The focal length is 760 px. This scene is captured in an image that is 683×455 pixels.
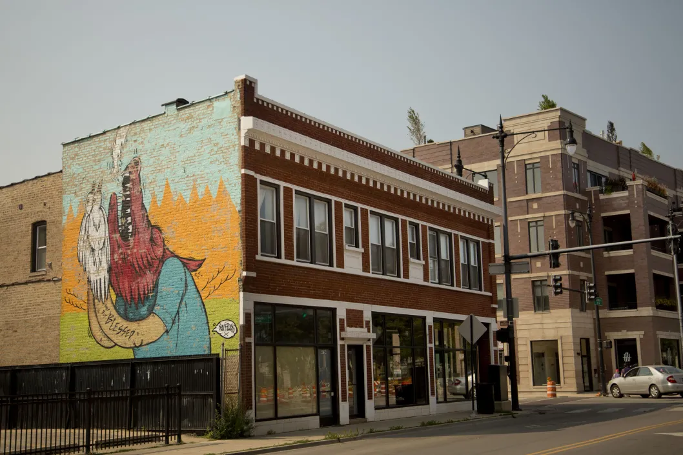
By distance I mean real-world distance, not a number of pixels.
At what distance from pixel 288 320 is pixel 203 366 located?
2829mm

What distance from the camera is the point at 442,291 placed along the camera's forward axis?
29094 mm

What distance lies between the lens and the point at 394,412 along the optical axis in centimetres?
2525

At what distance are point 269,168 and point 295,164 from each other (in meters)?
1.25

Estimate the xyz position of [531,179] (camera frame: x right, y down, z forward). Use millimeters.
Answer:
(12899, -3285, 51500)

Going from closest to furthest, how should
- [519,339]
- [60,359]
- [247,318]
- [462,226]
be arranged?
1. [247,318]
2. [60,359]
3. [462,226]
4. [519,339]

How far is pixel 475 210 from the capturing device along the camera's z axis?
32219 millimetres

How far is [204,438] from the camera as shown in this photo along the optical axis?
18.4 meters

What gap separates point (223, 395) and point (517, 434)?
7.35m

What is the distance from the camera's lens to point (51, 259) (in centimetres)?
2406

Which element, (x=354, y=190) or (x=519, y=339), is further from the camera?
(x=519, y=339)

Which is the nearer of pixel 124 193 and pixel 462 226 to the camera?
pixel 124 193

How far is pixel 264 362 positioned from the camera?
2005 cm

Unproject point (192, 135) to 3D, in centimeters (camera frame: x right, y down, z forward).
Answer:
(-417, -257, 2127)

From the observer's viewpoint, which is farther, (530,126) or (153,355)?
(530,126)

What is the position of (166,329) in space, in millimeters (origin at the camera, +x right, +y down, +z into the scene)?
(-4817, 2803, 20859)

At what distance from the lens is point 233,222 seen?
19953 mm

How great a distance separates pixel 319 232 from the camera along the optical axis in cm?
2291

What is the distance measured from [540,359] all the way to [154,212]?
114ft

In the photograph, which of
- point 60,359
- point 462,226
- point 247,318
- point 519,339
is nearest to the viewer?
point 247,318

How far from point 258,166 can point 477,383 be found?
11.0 m

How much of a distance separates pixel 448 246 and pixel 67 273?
14.4 metres

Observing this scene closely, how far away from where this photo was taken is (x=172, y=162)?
2156 centimetres
